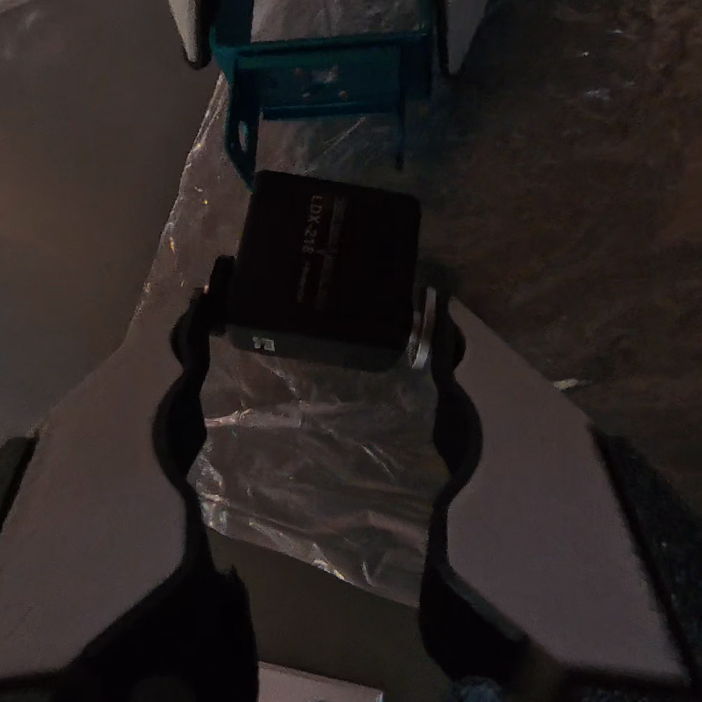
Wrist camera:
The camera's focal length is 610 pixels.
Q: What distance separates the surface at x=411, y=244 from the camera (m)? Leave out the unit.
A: 0.142
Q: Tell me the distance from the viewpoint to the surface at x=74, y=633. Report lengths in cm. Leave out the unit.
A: 6.3
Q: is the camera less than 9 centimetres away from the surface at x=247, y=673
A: no
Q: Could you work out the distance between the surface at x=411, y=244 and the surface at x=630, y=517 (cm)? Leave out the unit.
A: 8.1
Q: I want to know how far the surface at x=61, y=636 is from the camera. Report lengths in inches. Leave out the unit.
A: 2.5
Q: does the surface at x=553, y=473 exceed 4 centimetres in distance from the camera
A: yes
